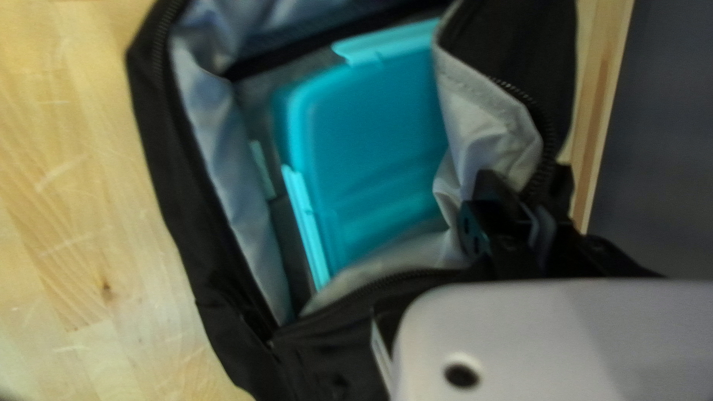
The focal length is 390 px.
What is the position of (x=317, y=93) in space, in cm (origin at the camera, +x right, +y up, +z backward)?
(-1.7, 5.6, -21.2)

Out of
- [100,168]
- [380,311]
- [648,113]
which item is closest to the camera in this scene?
[380,311]

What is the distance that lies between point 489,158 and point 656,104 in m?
0.650

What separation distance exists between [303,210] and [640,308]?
0.182 meters

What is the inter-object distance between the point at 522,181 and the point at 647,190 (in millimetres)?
669

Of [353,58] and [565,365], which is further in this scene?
[353,58]

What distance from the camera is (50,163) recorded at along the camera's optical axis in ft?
0.819

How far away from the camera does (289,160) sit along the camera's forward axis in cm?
22.8

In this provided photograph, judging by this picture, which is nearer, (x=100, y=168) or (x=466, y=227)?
(x=466, y=227)

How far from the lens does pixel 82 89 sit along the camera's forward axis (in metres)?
0.244

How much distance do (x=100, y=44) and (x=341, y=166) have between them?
0.548ft

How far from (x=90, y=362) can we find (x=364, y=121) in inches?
11.18

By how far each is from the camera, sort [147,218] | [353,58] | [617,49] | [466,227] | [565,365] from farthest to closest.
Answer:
[617,49]
[147,218]
[353,58]
[466,227]
[565,365]

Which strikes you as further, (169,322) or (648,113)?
(648,113)

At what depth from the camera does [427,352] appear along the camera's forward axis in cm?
6.9

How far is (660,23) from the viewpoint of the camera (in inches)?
23.13

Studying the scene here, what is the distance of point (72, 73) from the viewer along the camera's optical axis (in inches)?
9.42

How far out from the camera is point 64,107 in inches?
9.56

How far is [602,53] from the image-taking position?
47.3 centimetres

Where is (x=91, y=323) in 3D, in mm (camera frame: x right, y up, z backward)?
(-194, -97, -296)

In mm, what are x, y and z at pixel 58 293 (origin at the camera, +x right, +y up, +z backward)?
(-206, -70, -278)

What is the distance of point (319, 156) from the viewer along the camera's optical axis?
22.4cm

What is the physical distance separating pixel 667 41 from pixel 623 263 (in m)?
0.675
